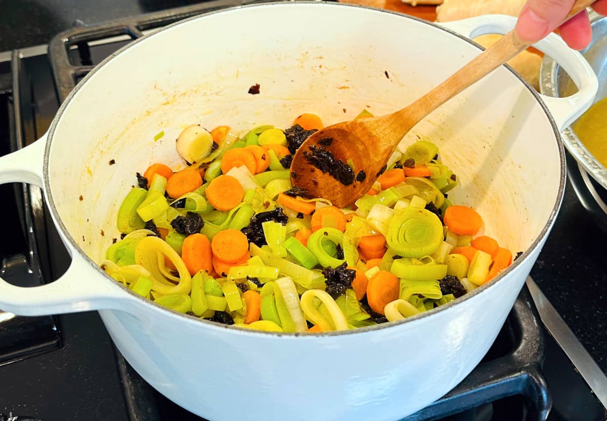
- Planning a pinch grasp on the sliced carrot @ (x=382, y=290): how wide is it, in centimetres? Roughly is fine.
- ~2 cm.
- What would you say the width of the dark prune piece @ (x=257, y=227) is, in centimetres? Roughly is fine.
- ~2 cm.
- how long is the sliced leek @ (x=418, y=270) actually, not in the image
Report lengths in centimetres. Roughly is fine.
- ~3 cm.
